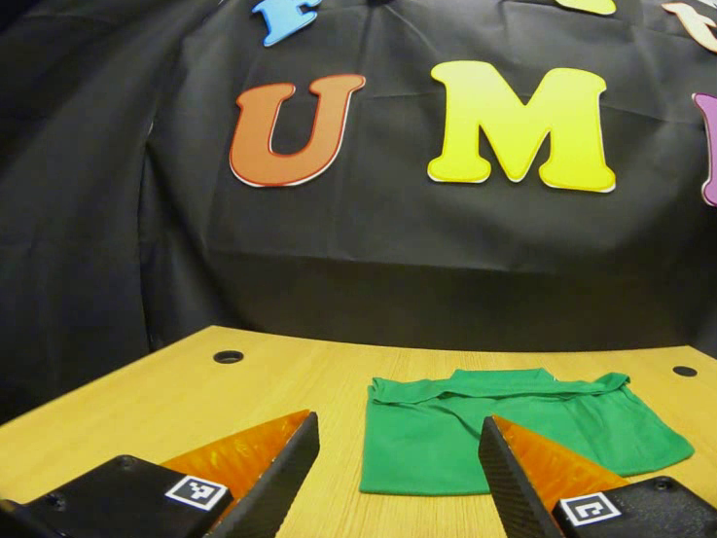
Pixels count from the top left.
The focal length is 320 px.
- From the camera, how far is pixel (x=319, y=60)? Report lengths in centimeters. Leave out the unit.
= 52.9
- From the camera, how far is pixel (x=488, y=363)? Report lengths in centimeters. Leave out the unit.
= 41.7
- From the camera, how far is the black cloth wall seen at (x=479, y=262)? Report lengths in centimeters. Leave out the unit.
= 45.2
